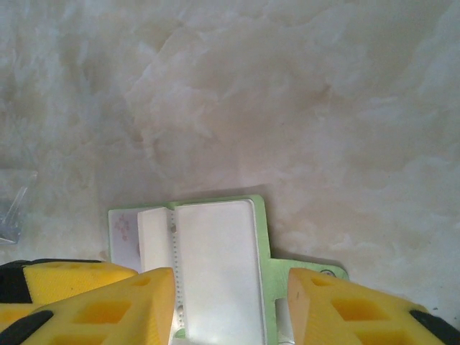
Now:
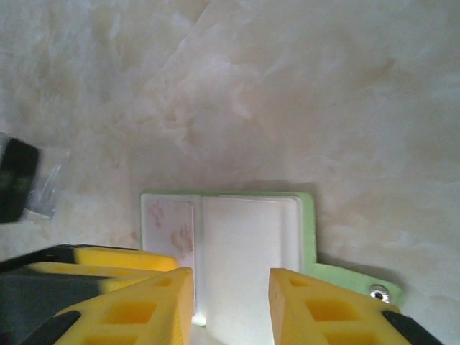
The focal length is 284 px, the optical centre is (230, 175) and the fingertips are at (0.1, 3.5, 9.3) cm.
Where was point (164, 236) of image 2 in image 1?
[130, 249]
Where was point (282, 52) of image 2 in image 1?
[237, 78]
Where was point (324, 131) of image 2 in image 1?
[275, 148]
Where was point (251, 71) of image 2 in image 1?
[210, 95]
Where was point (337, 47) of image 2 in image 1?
[283, 74]
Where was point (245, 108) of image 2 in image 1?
[206, 128]
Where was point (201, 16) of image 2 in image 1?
[164, 45]
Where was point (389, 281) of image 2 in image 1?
[335, 266]
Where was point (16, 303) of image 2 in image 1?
out of view
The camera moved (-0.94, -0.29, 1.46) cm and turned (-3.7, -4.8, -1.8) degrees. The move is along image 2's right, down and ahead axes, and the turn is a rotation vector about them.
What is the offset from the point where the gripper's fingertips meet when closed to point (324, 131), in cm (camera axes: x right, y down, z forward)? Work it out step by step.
Match in image 1: (275, 148)
Lens distortion: small
With the camera's turn undone = (275, 148) rotated by (3.7, 4.8, 1.8) degrees = (301, 131)
Disparity in x = 301 - 324 = -23 px
Pixels from centre = 301 - 230 = 71 px
Depth = (focal length * move right - pixels from centre * move ahead) / disparity = (284 * (-0.94) - 71 * 1.46) / (-23) = (-266.96 - 103.66) / (-23) = -370.62 / (-23) = 16.1 cm
Right of the camera = (x - centre x) * depth / focal length = (324 - 230) * 16.1 / 284 = 5.3 cm
Down from the camera = (y - centre y) * depth / focal length = (131 - 175) * 16.1 / 284 = -2.5 cm
From the fingertips = (right, down, depth) - fingertips = (5.3, -2.5, 16.1) - (0.1, 3.5, 9.3) = (5.2, -6.0, 6.8) cm
Between the fingers? no
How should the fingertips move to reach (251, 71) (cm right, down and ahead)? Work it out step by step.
Match in image 1: (210, 95)
Lens distortion: small
With the camera's turn undone = (210, 95) rotated by (3.7, 4.8, 1.8) degrees = (237, 75)
Disparity in x = 237 - 251 = -14 px
Pixels from centre = 237 - 230 = 7 px
Depth = (focal length * move right - pixels from centre * move ahead) / disparity = (284 * (-0.94) - 7 * 1.46) / (-14) = (-266.96 - 10.22) / (-14) = -277.18 / (-14) = 19.8 cm
Right of the camera = (x - centre x) * depth / focal length = (251 - 230) * 19.8 / 284 = 1.5 cm
Down from the camera = (y - centre y) * depth / focal length = (71 - 175) * 19.8 / 284 = -7.3 cm
From the fingertips = (right, down, depth) - fingertips = (1.5, -7.3, 19.8) - (0.1, 3.5, 9.3) = (1.4, -10.8, 10.5) cm
Between the fingers? no
